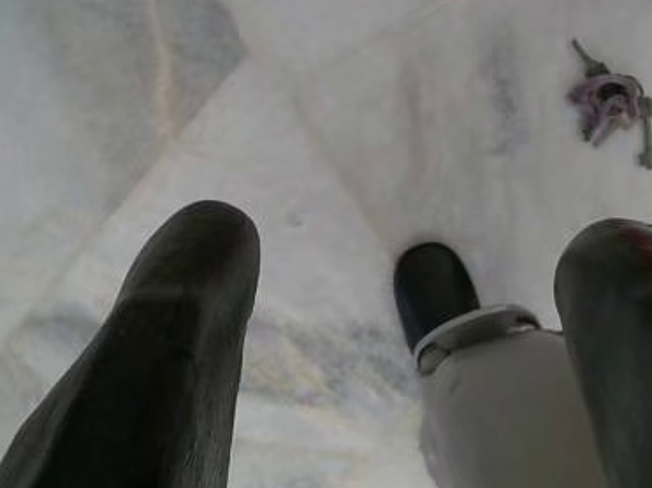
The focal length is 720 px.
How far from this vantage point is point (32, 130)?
674 millimetres

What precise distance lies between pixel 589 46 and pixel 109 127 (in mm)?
443

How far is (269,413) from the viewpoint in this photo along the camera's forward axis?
2.186 feet

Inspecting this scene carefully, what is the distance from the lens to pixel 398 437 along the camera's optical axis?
2.158ft

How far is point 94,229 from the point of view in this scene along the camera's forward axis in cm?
67.4

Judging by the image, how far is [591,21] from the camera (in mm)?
622

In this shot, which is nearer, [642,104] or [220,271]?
[220,271]

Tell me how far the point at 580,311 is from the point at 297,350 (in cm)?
57.6

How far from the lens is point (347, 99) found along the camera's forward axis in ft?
2.113

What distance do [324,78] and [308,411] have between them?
30.6cm

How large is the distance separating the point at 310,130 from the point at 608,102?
26.9cm

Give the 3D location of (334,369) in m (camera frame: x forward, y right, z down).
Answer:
(0.659, 0.008, 0.115)

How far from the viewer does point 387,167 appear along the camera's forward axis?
644 mm

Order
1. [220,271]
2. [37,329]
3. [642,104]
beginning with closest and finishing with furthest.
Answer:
[220,271] → [642,104] → [37,329]

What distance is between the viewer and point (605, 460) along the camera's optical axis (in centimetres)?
8.2

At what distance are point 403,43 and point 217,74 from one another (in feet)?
0.564

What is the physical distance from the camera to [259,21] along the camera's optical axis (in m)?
0.647

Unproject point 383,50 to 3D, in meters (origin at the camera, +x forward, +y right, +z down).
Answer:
(0.639, 0.052, -0.175)

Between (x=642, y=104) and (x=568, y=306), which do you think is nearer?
(x=568, y=306)

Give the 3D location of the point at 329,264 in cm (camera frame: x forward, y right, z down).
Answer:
(65.4, 0.3, 1.8)

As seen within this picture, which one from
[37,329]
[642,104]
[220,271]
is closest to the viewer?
[220,271]

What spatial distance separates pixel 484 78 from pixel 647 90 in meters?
0.146

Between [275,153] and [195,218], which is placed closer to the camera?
[195,218]
